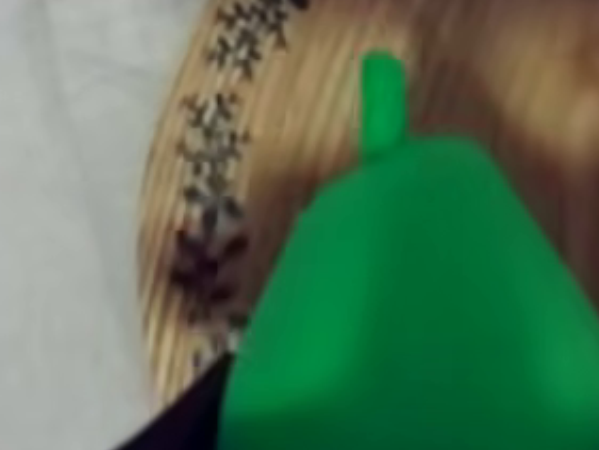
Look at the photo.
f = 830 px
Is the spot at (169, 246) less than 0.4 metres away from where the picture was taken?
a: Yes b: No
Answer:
a
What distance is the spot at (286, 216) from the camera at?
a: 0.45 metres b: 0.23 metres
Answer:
b
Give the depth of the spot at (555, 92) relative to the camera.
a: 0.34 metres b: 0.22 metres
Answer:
b
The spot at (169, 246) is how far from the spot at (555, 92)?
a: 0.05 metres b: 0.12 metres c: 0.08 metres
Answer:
b
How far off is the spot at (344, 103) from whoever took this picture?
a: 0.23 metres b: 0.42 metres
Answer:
a
